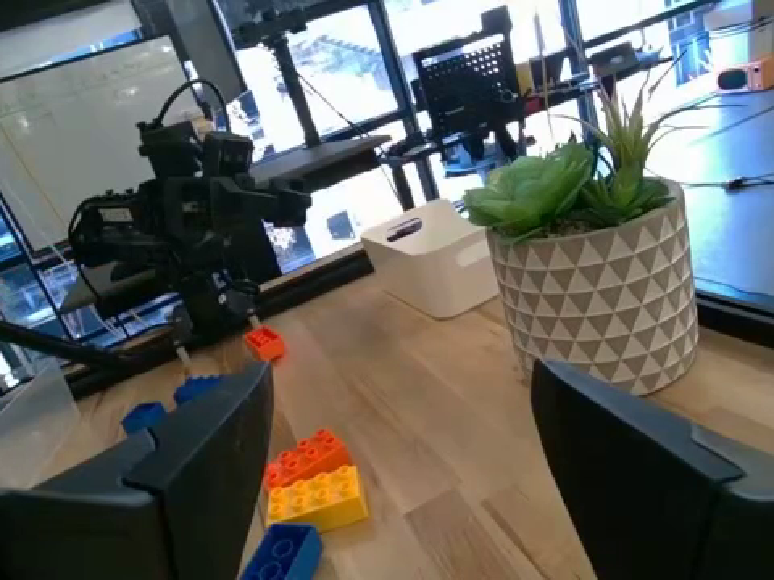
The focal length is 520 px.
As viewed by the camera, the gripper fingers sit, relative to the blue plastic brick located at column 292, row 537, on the right.
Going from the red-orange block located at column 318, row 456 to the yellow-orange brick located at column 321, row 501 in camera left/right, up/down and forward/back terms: 0.5 centimeters right, 1.5 centimeters down and 4.7 centimeters back.
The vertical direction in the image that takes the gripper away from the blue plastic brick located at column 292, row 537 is up.
